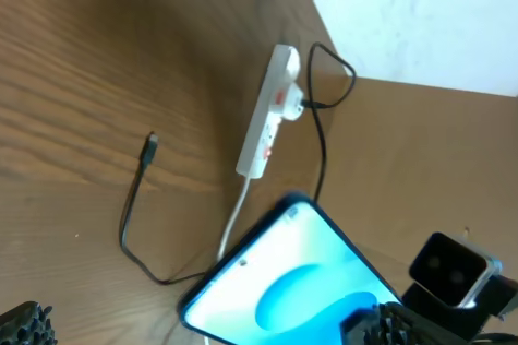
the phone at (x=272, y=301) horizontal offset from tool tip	right: 3.0cm
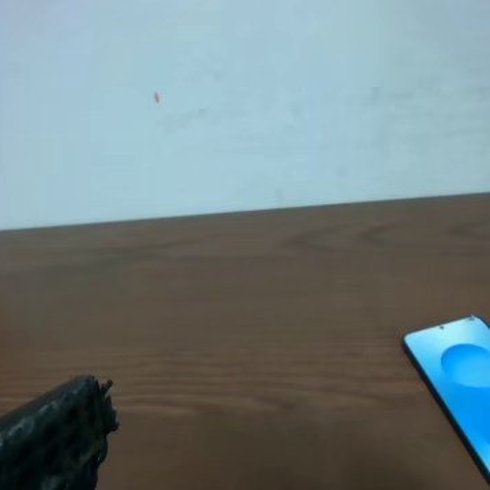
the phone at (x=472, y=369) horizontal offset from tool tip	right: 12.4cm
